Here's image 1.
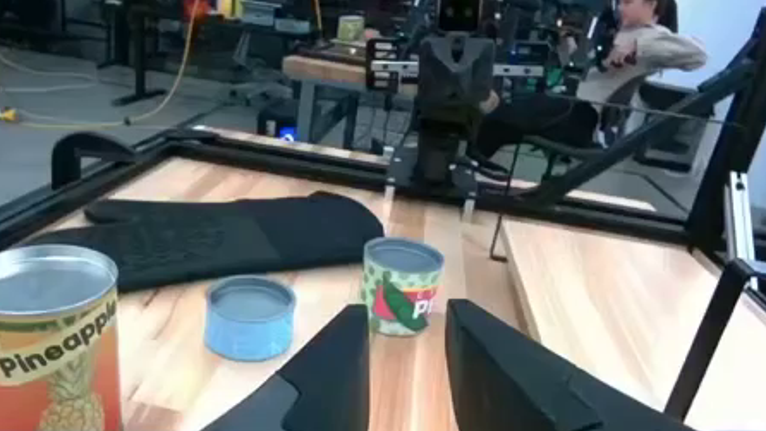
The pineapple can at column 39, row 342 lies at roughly 239 millimeters from the camera.
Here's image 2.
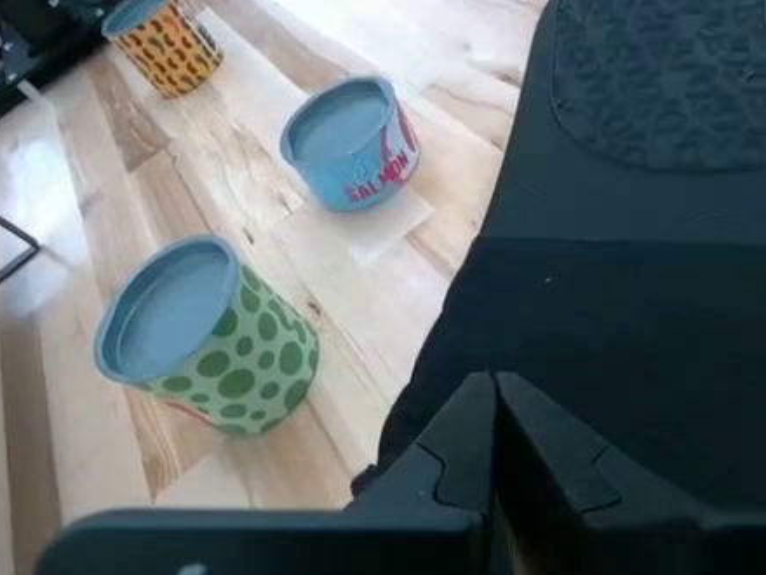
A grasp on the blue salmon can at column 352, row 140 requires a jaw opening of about 60 millimeters.
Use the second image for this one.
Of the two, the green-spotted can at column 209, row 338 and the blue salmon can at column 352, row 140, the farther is the blue salmon can.
